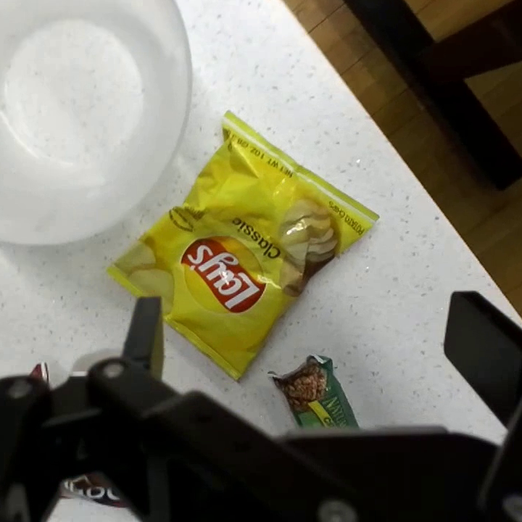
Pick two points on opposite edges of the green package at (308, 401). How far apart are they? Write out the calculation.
True span ≈ 4.3 cm
Endpoints: (290, 410), (341, 388)
Span in pixels = √((341 - 290)² + (410 - 388)²) = 56 px
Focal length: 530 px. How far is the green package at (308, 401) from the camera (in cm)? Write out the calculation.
Depth = focal length × true span / span in pixels = 530 × 4.3 / 56 = 40.7 cm
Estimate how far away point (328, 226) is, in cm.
37.6
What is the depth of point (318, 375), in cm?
41.1
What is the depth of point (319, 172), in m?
0.40
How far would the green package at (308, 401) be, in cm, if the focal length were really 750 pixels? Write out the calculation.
Depth = focal length × true span / span in pixels = 750 × 4.3 / 56 = 57.6 cm
